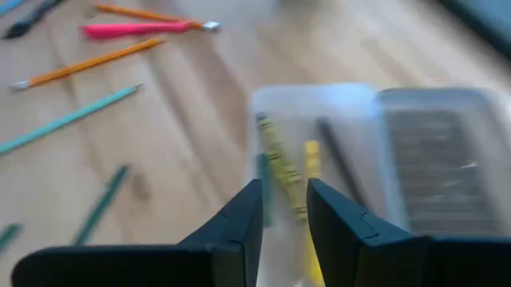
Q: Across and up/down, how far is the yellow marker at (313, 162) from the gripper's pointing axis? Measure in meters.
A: The gripper should go 0.048 m right and 0.059 m down.
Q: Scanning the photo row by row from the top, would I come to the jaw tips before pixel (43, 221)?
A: Yes.
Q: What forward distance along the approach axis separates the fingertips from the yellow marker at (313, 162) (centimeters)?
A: 15.6 cm in the pointing direction.
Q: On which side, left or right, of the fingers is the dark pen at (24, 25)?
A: From what I can see, left.
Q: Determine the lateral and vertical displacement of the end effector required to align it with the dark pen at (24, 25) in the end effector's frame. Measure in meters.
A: Aligning the claw with the dark pen at (24, 25) in the gripper's own frame takes 0.325 m left and 0.084 m up.
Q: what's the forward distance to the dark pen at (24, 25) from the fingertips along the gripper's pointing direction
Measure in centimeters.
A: Close to 28.3 cm.
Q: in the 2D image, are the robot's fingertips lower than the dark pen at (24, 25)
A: Yes.
